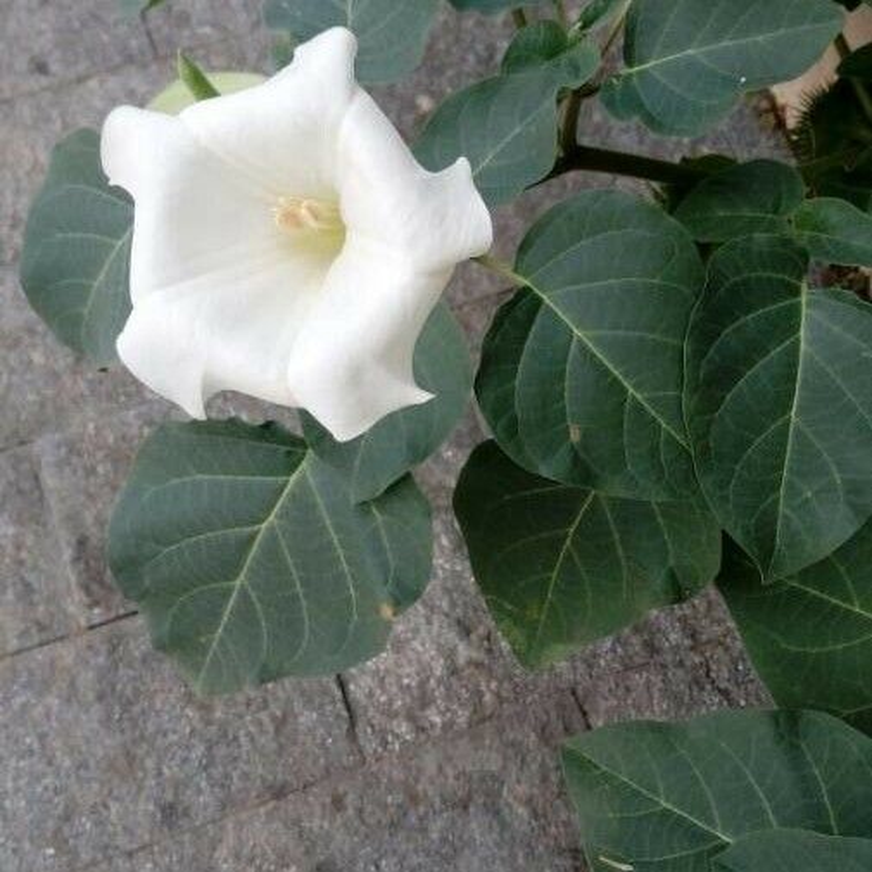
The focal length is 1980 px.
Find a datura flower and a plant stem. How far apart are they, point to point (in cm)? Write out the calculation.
Datura flower: at (285, 242), depth: about 60.9 cm
Plant stem: at (625, 166), depth: about 70.7 cm
Gap across the image: about 12.0 cm
Depth gap = 70.7 - 60.9 = 9.8 cm
Total distance = sqrt(gap across the image^2 + depth gap^2) = sqrt(12.0^2 + 9.8^2) = 15.5 cm
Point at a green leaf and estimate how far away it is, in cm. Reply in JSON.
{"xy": [261, 555], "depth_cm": 70.1}
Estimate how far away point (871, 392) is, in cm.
62.0
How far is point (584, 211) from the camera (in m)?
0.640
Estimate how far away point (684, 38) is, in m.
0.657
